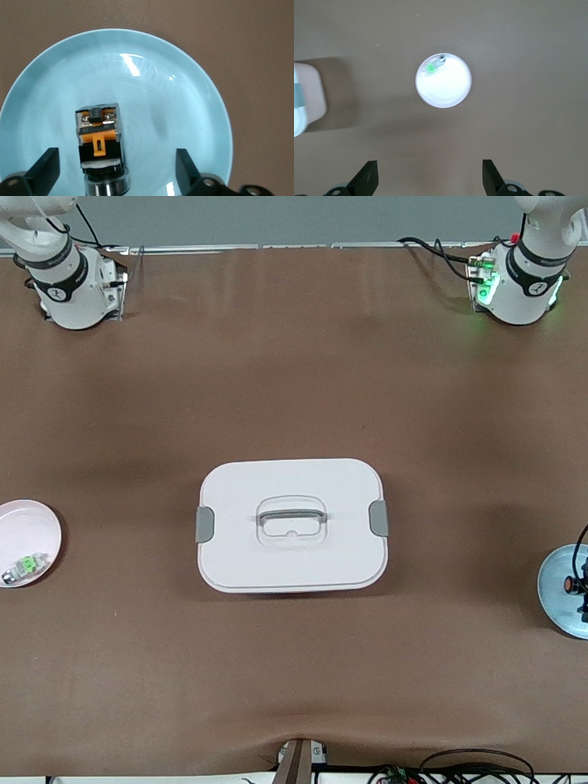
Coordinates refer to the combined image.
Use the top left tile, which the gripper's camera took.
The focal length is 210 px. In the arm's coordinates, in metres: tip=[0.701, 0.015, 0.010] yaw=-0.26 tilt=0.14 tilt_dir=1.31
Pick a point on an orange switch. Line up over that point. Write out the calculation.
Orange switch: pixel (99, 152)
Where the gripper would land: (117, 160)
Offset right in the picture ≈ -0.012 m
Offset up in the picture ≈ 0.012 m
Picture right, in the arm's axes = (cos(yaw), sin(yaw)) = (cos(-0.26), sin(-0.26)) = (0.966, -0.257)
Picture up, in the arm's axes = (-sin(yaw), cos(yaw)) = (0.257, 0.966)
Move = offset right × picture right + offset up × picture up = -0.012 × (0.966, -0.257) + 0.012 × (0.257, 0.966) = (-0.009, 0.015) m
Target = tip + move = (0.701, 0.015) + (-0.009, 0.015) = (0.692, 0.030) m
Distance to move = √((-0.009)² + 0.015²) = 0.017 m
Lined up already (within 0.02 m)? 0.017 < 0.02, so yes
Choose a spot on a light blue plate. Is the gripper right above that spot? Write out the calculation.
Light blue plate: pixel (182, 101)
Where the gripper would land: (117, 160)
Offset right in the picture ≈ 0.055 m
Offset up in the picture ≈ 0.046 m
Picture right, in the arm's axes = (cos(yaw), sin(yaw)) = (cos(-0.26), sin(-0.26)) = (0.966, -0.257)
Picture up, in the arm's axes = (-sin(yaw), cos(yaw)) = (0.257, 0.966)
Move = offset right × picture right + offset up × picture up = 0.055 × (0.966, -0.257) + 0.046 × (0.257, 0.966) = (0.065, 0.030) m
Target = tip + move = (0.701, 0.015) + (0.065, 0.030) = (0.766, 0.045) m
Distance to move = √(0.065² + 0.030²) = 0.072 m
Lined up (within 0.02 m)? 0.072 ≥ 0.02, so no
